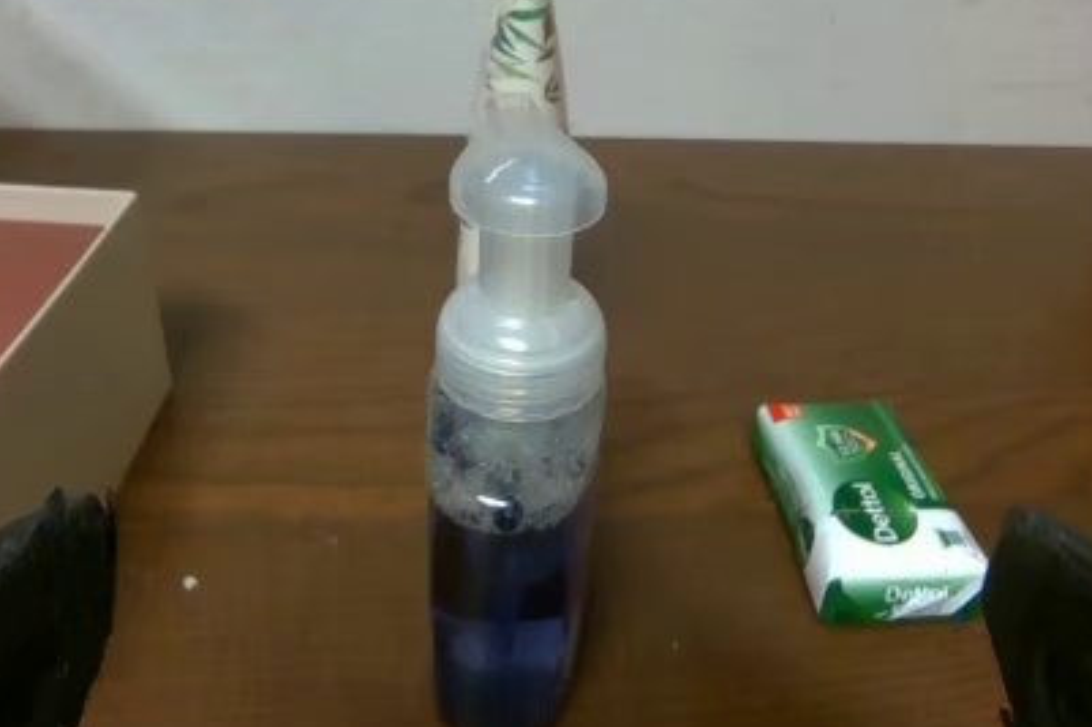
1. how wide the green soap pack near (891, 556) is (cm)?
5.4cm wide.
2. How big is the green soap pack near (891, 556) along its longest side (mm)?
It's 84mm long.
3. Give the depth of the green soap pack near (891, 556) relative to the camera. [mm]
Around 281mm.
